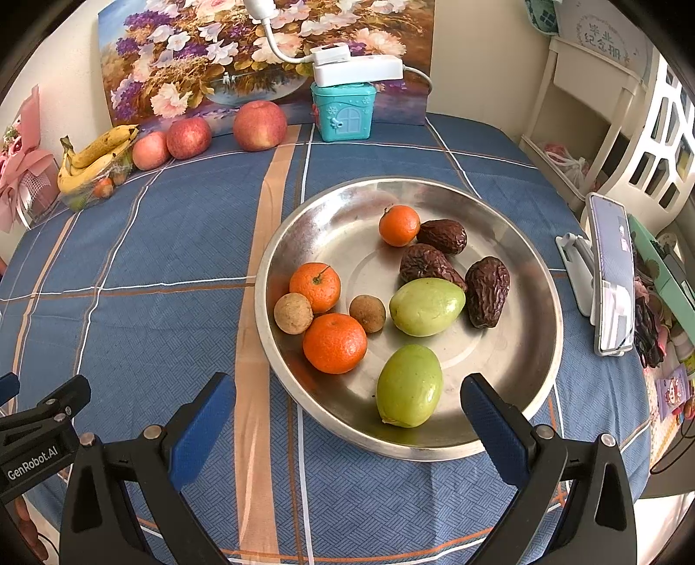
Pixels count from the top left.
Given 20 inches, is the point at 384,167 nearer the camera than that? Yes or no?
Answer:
yes
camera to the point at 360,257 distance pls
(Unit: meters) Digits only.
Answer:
0.222
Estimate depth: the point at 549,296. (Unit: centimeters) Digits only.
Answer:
17.1
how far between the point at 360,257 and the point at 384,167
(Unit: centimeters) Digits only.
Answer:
13.8
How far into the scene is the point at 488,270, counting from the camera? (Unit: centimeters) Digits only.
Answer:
18.1
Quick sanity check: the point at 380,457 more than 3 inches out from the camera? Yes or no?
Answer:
yes
